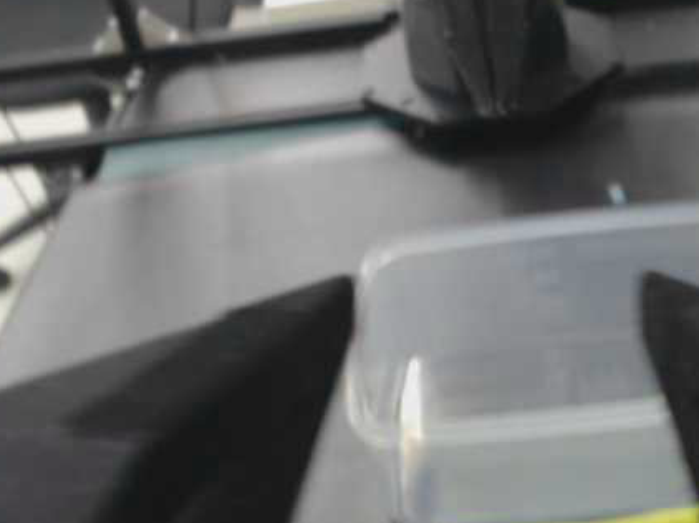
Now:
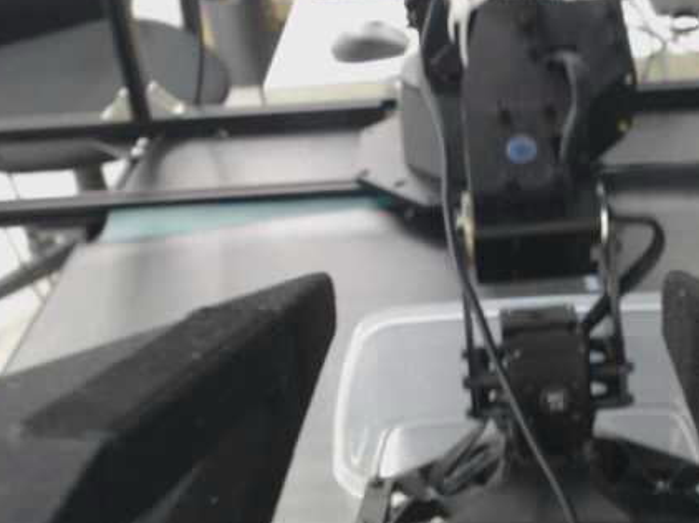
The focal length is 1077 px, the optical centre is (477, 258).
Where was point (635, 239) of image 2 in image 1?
[662, 144]
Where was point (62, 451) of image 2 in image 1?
on the gripper
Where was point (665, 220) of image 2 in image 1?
[692, 123]
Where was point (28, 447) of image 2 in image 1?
on the gripper
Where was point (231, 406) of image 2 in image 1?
on the gripper
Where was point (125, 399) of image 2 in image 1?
on the gripper
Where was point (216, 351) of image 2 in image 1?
on the gripper
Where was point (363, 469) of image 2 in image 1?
[383, 410]
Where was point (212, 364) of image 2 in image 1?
on the gripper
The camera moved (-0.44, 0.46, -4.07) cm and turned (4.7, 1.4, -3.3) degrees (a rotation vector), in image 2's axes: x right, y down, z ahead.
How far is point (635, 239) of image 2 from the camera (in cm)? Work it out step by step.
Same point in image 1: (662, 144)
Lens distortion: small
Without the rotation = (662, 144) rotated by (-4.7, -1.4, 3.3) degrees = (638, 243)
Shift in y = 243 - 239 = 4 px, too small to triangulate
Depth ≈ 73.8 cm
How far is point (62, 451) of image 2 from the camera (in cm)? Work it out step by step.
Same point in image 1: it moves with the camera, so can't triangulate
Depth ≈ 8.4 cm
